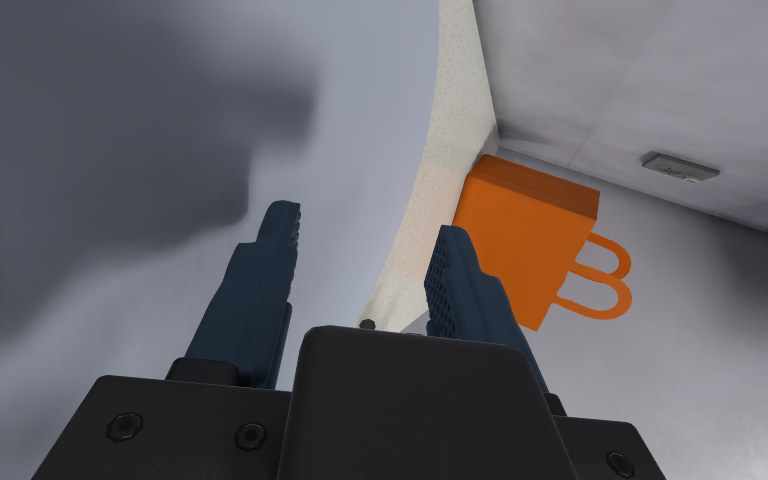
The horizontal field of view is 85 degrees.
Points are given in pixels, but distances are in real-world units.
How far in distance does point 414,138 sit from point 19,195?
0.264 m

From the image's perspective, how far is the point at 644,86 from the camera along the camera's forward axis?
44.5 cm

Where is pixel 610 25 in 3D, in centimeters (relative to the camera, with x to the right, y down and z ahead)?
(19.3, -18.3, 35.8)

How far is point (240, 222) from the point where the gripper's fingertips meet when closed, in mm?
52

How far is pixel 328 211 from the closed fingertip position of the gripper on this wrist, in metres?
0.083

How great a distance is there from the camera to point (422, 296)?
2.643ft

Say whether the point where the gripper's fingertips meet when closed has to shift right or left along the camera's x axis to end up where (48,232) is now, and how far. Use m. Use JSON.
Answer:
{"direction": "left", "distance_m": 0.074}

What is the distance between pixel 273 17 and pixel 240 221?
7.5 cm

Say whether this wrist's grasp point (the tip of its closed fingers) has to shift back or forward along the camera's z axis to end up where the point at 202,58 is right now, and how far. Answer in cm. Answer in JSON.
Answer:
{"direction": "back", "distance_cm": 3.7}

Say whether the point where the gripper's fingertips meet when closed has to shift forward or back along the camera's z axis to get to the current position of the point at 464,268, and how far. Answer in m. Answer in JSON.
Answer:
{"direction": "back", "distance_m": 0.027}

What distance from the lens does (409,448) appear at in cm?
4.3

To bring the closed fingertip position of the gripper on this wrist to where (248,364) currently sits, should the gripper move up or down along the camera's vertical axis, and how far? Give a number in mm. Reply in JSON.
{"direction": "down", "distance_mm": 24}

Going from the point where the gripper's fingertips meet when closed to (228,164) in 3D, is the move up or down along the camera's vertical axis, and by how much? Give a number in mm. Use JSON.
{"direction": "up", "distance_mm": 29}

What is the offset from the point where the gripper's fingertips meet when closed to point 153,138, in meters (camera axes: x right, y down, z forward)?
(-0.057, -0.030, -0.041)

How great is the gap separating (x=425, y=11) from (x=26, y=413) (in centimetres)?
26.0

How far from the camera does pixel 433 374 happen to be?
51 millimetres

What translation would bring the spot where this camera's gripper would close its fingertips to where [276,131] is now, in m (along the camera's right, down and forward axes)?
(-0.036, -0.045, 0.007)

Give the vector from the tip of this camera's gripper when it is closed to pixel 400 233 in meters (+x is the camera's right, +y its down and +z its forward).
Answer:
(0.026, -0.009, 0.323)

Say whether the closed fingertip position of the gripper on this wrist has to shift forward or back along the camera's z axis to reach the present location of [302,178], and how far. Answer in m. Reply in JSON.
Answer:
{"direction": "forward", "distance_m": 0.039}

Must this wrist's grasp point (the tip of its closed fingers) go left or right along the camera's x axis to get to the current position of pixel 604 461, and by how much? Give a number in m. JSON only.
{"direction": "right", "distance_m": 0.044}
